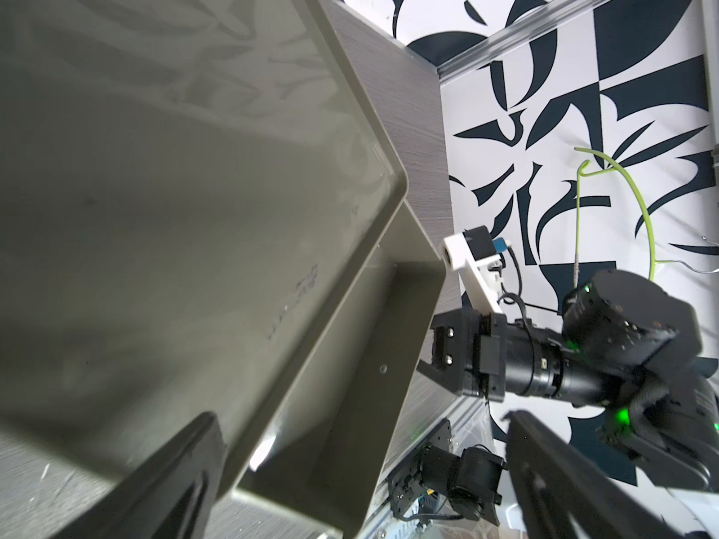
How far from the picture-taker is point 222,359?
0.12 m

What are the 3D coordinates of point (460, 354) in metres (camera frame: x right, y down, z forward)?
(0.082, 0.063, 0.246)

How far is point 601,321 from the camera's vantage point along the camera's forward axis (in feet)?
0.71

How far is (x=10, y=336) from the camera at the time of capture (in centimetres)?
8.2

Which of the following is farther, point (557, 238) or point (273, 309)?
point (557, 238)

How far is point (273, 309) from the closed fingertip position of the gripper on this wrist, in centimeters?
6.5

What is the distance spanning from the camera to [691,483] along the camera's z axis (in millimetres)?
218

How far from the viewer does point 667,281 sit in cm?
54.7

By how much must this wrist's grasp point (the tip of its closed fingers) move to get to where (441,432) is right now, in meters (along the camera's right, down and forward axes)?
(0.164, 0.259, 0.518)

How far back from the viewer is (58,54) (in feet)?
0.29

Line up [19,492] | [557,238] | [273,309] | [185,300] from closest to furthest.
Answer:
[185,300] → [273,309] → [19,492] → [557,238]

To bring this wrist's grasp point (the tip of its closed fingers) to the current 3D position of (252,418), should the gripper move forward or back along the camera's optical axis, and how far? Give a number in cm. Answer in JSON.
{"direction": "forward", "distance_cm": 3.1}

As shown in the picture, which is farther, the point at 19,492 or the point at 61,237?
the point at 19,492

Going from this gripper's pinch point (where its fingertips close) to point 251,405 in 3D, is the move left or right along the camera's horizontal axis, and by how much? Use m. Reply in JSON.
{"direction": "left", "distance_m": 0.046}

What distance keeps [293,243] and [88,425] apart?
0.307ft

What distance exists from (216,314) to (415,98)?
26.27 inches

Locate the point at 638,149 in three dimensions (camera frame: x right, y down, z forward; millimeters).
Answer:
(516, -208, 550)

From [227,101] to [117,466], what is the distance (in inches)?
5.10

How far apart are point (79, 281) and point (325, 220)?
0.335 feet

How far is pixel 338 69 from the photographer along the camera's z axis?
0.566 feet

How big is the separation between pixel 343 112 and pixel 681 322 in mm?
259

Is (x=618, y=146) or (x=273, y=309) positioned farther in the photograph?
(x=618, y=146)

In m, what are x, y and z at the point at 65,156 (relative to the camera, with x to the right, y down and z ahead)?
(-0.089, -0.032, 0.090)

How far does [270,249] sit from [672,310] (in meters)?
0.27

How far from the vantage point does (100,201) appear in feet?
0.32

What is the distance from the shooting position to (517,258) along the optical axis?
2.351ft

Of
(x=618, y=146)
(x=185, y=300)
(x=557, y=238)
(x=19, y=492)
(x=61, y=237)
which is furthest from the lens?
(x=557, y=238)
